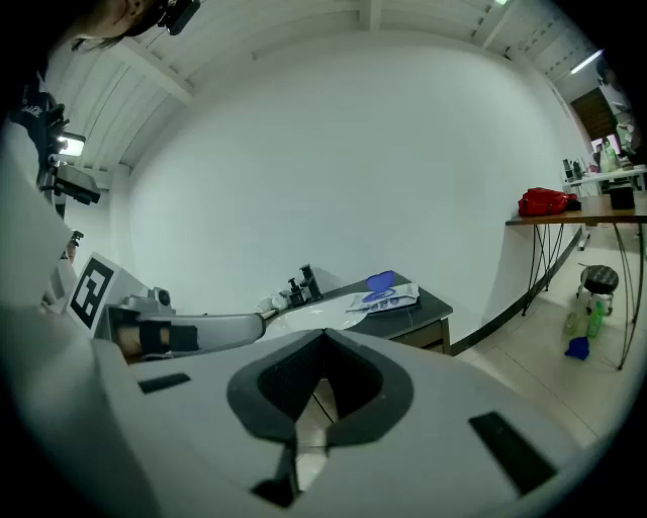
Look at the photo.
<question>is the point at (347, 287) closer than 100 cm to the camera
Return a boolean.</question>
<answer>True</answer>
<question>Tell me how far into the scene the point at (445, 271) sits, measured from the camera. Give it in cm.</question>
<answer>72.1 cm.</answer>
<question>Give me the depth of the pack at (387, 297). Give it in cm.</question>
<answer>40.7 cm.</answer>
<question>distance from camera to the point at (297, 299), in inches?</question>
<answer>29.5 in.</answer>
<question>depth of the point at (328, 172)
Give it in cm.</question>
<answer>74.2 cm.</answer>
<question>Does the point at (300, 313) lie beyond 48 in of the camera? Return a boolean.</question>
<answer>False</answer>
